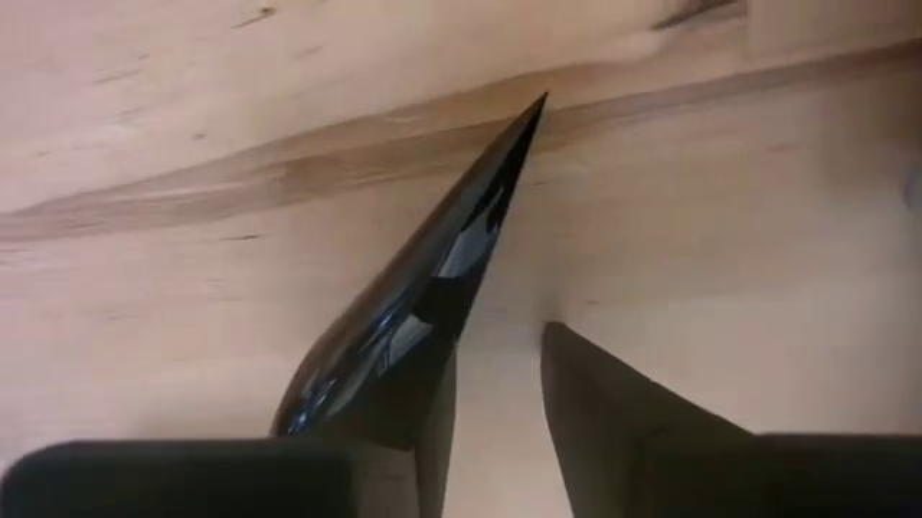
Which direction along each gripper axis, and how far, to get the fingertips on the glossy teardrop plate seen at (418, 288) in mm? 18 millimetres to the left; 21 millimetres up; 18 millimetres back
